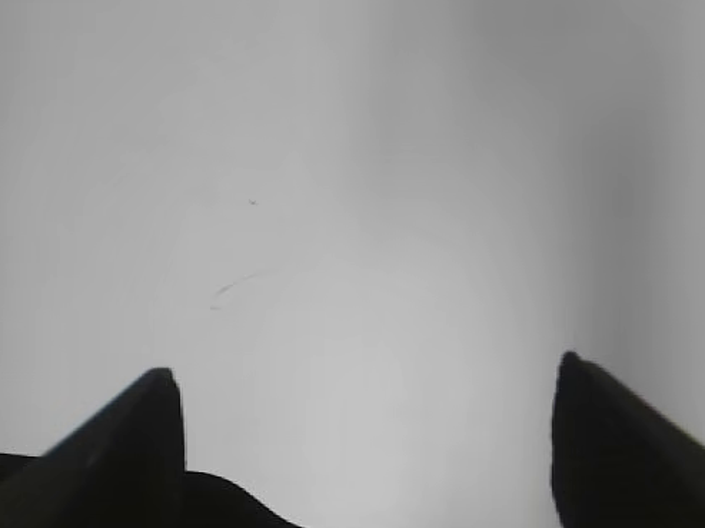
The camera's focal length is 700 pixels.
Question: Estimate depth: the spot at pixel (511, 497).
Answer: 35.2 cm

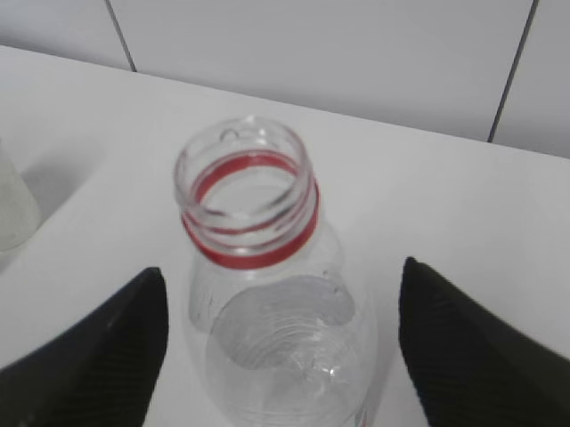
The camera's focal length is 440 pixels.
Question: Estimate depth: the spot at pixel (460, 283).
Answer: 31.1 cm

